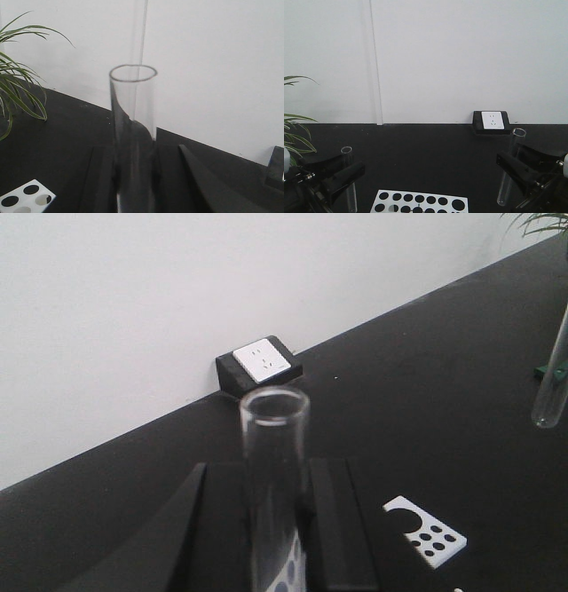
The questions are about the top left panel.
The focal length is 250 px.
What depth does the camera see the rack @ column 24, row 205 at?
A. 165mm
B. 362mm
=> B
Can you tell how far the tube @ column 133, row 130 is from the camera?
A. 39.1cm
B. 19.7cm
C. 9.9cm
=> C
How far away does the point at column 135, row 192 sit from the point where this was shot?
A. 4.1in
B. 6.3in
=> A
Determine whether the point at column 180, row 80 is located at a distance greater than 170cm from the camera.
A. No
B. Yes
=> A
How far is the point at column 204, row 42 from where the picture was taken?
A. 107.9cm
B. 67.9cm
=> B
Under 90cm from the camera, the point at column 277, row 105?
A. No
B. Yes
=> B
